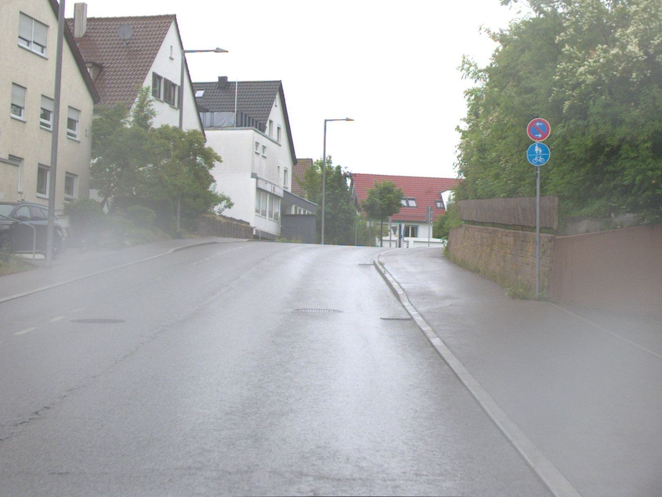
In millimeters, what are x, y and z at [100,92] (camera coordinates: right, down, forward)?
(-9443, -6344, 58260)

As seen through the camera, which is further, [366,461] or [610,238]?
[610,238]

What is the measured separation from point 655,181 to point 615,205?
1.10m

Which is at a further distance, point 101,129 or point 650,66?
point 101,129

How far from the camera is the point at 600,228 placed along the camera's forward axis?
25.3 m

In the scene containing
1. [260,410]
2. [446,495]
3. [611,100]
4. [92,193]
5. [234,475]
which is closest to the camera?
[446,495]

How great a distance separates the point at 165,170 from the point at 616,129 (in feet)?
112

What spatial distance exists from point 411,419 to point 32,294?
14.4 m

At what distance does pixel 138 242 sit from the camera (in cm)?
4745

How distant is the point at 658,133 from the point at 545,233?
152 inches

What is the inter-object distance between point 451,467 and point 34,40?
46.5 m

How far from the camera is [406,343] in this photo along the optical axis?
17518mm

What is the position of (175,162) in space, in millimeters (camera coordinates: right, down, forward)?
(-6266, -3455, 57076)

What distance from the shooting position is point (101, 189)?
192 feet

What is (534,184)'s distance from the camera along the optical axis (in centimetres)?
3146

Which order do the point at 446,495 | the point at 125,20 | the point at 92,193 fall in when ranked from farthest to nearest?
the point at 125,20, the point at 92,193, the point at 446,495

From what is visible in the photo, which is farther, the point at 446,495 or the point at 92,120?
the point at 92,120

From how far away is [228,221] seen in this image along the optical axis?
69.3 m

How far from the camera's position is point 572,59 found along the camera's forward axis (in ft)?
86.1

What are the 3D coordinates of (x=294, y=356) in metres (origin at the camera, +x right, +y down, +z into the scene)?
(-0.39, 1.17, 15.36)

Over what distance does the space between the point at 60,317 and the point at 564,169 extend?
46.3 feet

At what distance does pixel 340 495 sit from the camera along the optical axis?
789 cm

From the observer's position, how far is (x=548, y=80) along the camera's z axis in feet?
89.9
